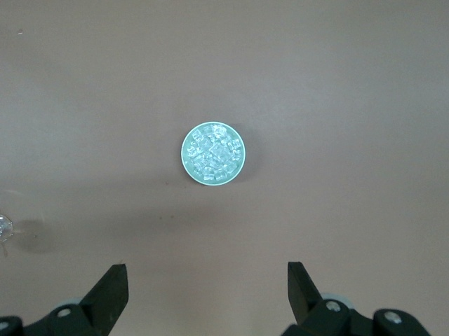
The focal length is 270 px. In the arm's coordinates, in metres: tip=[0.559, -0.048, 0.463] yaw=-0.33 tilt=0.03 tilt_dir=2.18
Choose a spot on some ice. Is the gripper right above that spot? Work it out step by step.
Ice: at (213, 154)
Where the gripper would land: (224, 177)
Error right in the image ≈ -0.023 m
Error up in the image ≈ 0.050 m
Image right, in the arm's axes = (cos(yaw), sin(yaw)) = (cos(-0.33), sin(-0.33)) = (0.946, -0.324)
Image up, in the arm's axes = (-sin(yaw), cos(yaw)) = (0.324, 0.946)
Move = error right * image right + error up * image up = -0.023 * (0.946, -0.324) + 0.050 * (0.324, 0.946) = (-0.006, 0.055) m
New position = tip + move = (0.559, -0.048) + (-0.006, 0.055) = (0.553, 0.007) m
Length of the move = sqrt((-0.006)^2 + 0.055^2) = 0.055 m
Lined up (within 0.02 m)? 0.055 >= 0.02, so no
